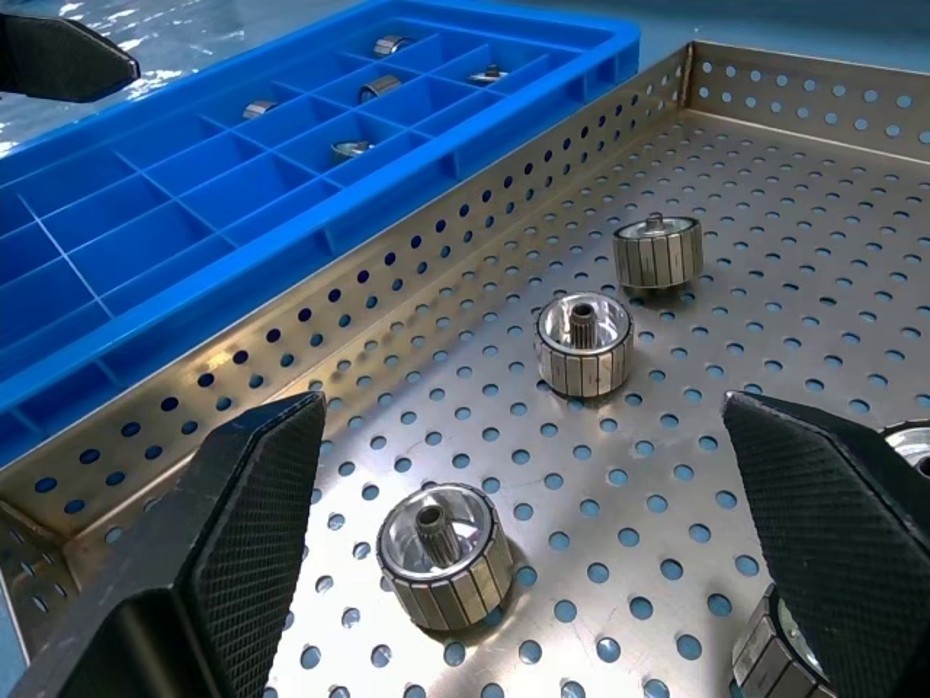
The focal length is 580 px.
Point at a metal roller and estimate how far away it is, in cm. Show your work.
Location: (443, 548)
Opposite edges: (414, 492), (478, 620)
Size in pixels = sqrt((478 - 414)**2 + (620 - 492)**2) = 143 px
Physical size ~ 3.8 cm
Depth = focal length * physical size / size in pixels = 580 * 3.8 / 143 = 15.4 cm
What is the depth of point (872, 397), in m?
0.194
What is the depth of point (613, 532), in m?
0.175
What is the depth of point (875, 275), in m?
0.233
